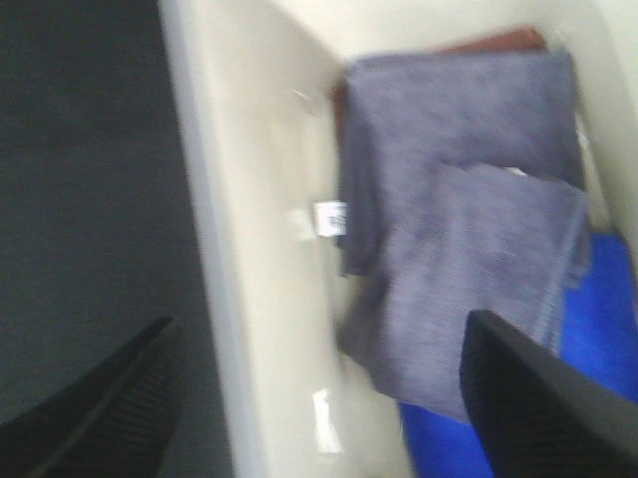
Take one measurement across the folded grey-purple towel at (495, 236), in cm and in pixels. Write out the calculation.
Actual size: about 17.2 cm
Edge pixels: (344, 236), (588, 236)
Size in pixels = 588 - 344 = 244 px
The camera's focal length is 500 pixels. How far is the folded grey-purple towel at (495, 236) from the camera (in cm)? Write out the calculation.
Distance from the camera = focal length * actual size / size in pixels = 500 * 17.2 / 244 = 35.2 cm
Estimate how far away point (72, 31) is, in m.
0.481
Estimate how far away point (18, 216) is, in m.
0.460
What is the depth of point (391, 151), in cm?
39.0
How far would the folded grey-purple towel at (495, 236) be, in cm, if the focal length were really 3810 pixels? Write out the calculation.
Distance from the camera = focal length * actual size / size in pixels = 3810 * 17.2 / 244 = 268.6 cm
